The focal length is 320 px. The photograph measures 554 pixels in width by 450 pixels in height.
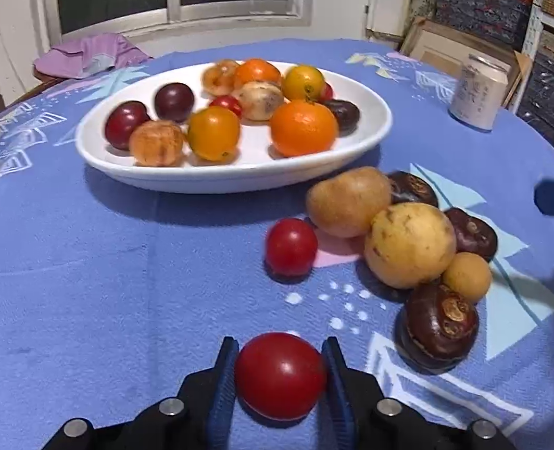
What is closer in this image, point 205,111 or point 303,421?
point 303,421

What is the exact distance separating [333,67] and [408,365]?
0.45 m

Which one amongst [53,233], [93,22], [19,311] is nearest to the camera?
[19,311]

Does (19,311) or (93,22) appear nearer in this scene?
(19,311)

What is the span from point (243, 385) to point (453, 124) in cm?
37.8

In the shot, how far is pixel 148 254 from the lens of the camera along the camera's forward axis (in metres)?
0.17

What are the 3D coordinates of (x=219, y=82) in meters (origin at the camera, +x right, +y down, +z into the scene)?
(-0.057, -0.148, 0.302)

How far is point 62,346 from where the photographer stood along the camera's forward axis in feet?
0.39

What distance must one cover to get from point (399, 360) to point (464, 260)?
0.200 feet

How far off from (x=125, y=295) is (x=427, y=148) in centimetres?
27.7

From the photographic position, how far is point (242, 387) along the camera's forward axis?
9.6cm

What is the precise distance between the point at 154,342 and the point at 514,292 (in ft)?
0.66

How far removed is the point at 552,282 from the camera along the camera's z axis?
15.9cm

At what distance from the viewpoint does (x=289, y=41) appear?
566 mm

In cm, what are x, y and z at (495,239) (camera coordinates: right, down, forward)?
(13.2, 0.5, 16.1)

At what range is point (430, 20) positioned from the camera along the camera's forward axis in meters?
1.18

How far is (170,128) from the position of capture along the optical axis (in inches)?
7.68

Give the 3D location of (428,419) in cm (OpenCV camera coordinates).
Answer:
(6.4, 7.9, 10.4)

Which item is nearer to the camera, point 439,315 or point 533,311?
point 439,315

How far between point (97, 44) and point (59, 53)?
0.464 ft

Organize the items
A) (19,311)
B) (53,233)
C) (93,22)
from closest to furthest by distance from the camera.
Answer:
(19,311) < (53,233) < (93,22)

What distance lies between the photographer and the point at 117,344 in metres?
0.12

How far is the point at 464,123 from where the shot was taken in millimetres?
343
